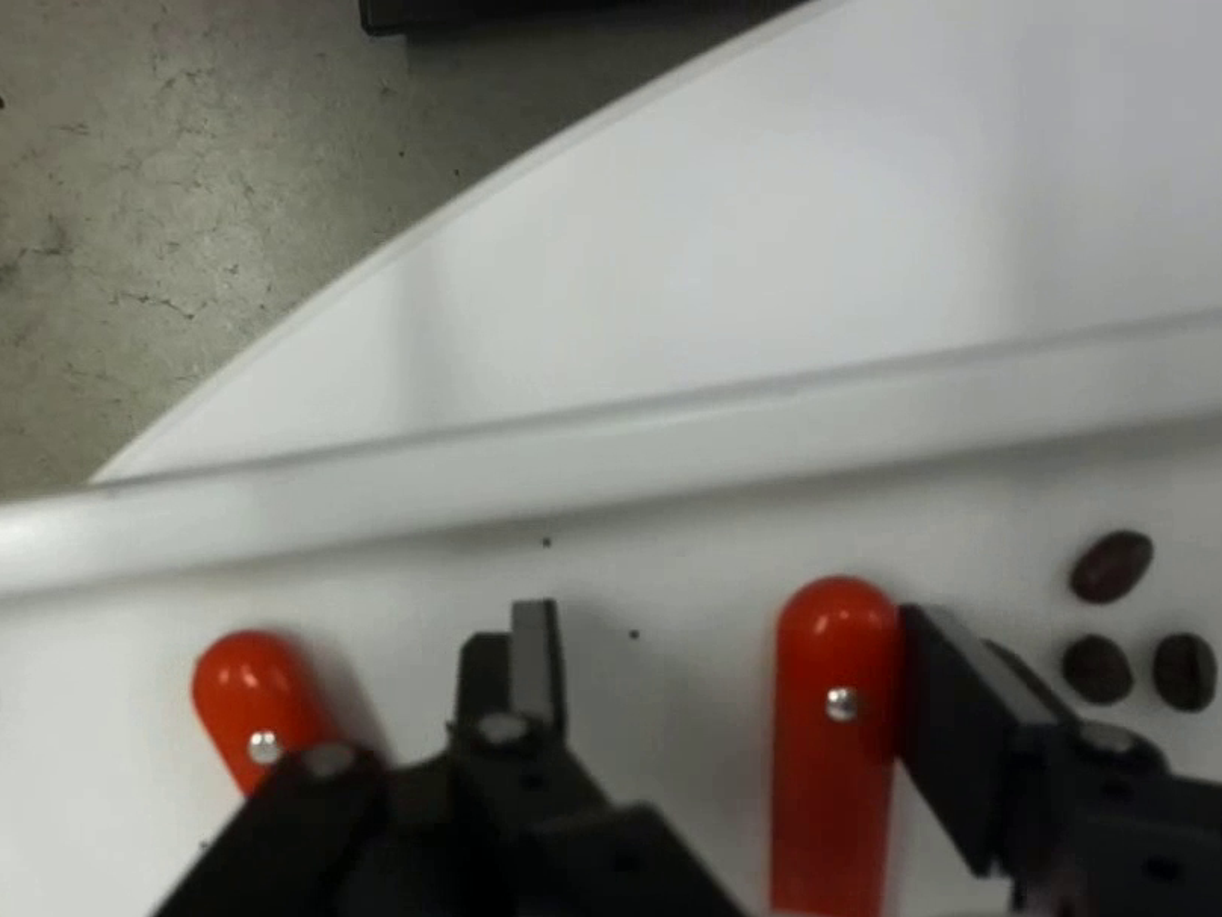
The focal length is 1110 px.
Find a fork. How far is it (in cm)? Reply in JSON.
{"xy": [835, 789], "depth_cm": 16.2}
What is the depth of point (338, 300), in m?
0.160
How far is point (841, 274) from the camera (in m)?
0.158
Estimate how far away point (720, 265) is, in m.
0.158
